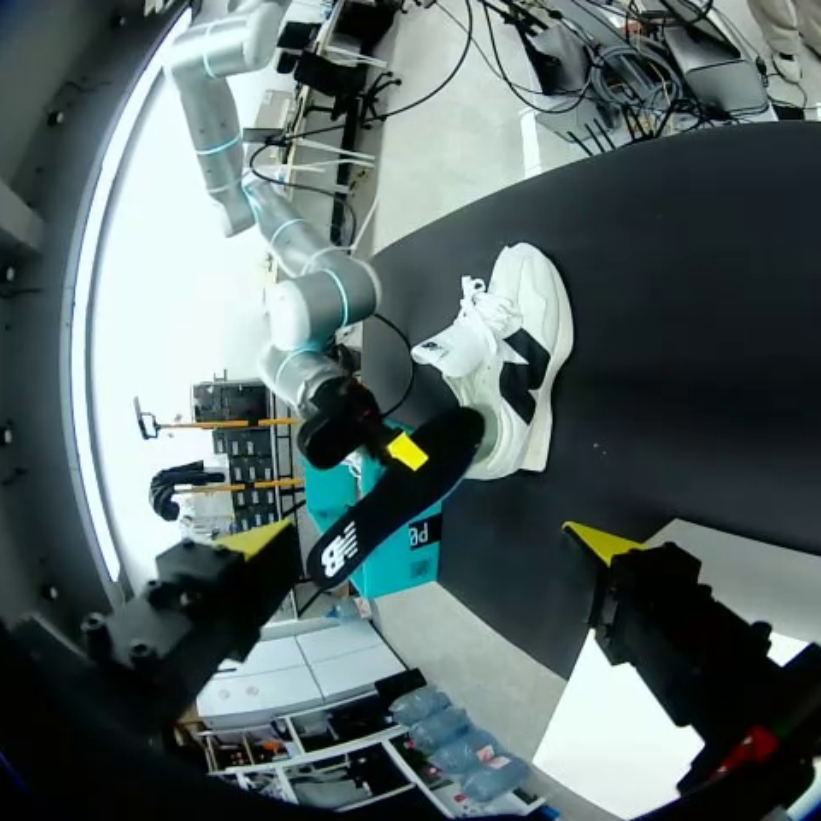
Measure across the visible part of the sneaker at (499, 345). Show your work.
True size ≈ 23.2 cm
Endpoints: (469, 278), (547, 451)
Size in pixels = √((547 − 469)² + (451 − 278)²) = 190 px
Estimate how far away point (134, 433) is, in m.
2.49
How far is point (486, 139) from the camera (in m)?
1.50
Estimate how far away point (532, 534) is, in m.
0.46
